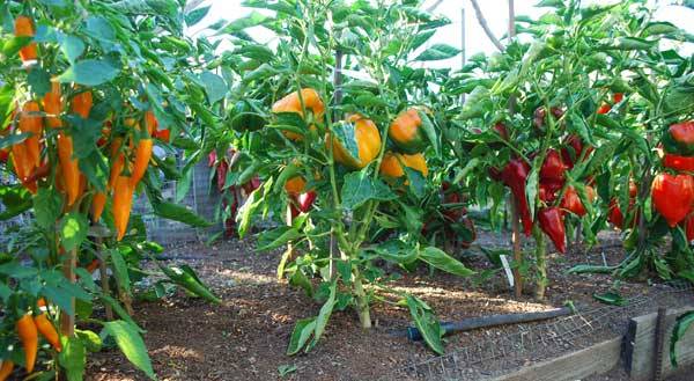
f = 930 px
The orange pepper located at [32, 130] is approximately 0.03 meters in width.
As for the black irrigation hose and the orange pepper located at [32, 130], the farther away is the black irrigation hose.
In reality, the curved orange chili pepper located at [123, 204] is 0.03 meters wide.
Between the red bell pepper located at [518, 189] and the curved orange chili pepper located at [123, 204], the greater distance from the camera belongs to the red bell pepper.
